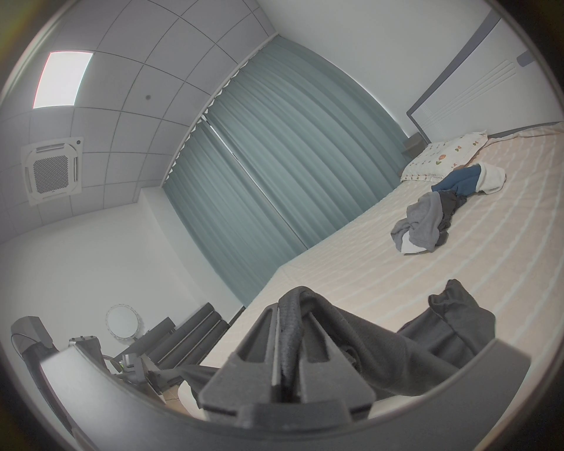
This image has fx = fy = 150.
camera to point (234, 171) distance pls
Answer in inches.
I'd say 76.0 inches.
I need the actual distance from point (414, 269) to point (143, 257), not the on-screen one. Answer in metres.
roughly 3.046 metres
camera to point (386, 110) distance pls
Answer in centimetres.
Close to 116.9 centimetres.
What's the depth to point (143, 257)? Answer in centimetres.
Estimated at 188.5 centimetres.
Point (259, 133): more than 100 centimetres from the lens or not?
yes
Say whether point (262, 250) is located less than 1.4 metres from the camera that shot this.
no
